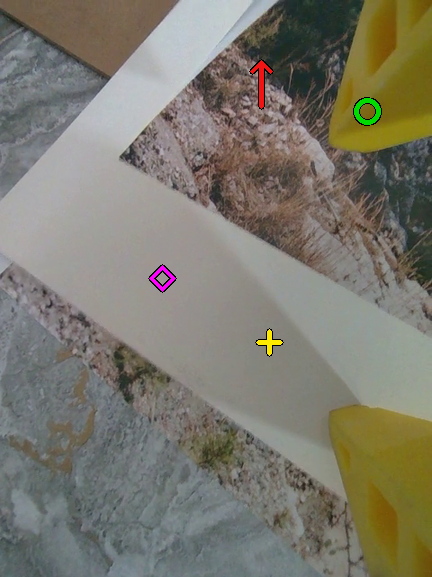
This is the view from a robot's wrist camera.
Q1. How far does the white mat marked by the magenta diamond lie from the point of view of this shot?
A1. Around 110mm

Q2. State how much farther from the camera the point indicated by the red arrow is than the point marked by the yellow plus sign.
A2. Around 36mm

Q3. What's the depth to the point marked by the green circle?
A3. Around 73mm

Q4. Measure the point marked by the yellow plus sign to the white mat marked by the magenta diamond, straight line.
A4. Around 38mm

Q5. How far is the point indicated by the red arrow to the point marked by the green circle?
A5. Around 84mm

